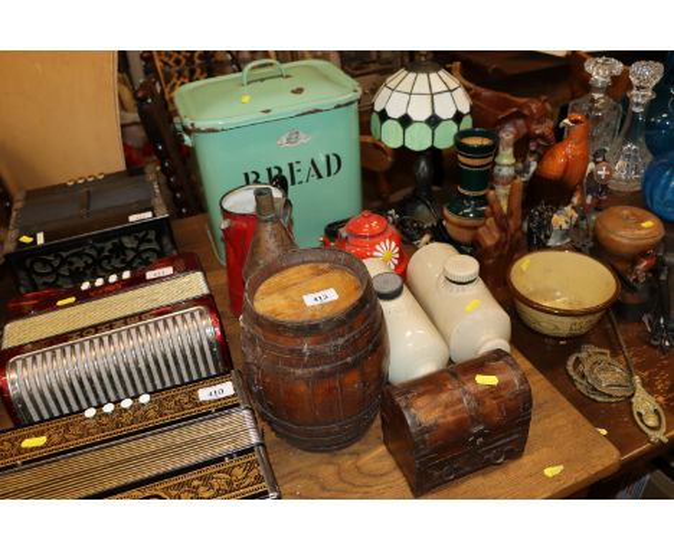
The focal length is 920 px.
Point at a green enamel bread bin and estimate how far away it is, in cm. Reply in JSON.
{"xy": [278, 138], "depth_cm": 171.3}
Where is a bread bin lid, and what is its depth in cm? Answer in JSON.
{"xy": [264, 94], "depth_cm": 171.4}
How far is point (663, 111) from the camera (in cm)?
201.5
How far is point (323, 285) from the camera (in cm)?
136.5
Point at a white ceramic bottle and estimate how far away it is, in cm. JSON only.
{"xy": [406, 327], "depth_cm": 144.5}
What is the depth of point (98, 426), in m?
1.424
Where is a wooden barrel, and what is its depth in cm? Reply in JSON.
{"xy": [314, 347], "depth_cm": 128.8}
